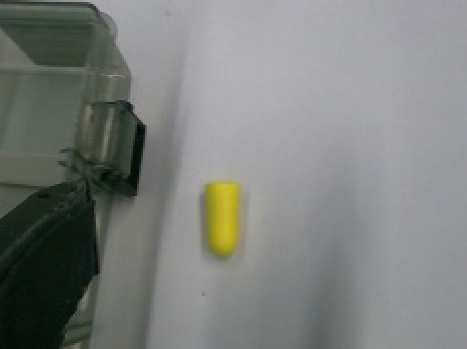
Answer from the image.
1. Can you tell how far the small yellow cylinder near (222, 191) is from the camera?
5.7 inches
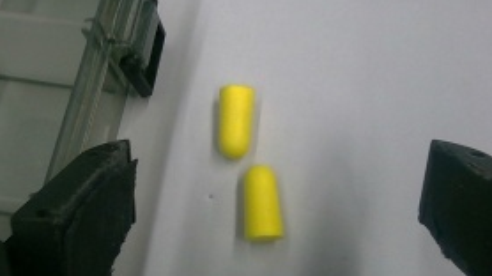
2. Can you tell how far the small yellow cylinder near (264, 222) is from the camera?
4.7 inches
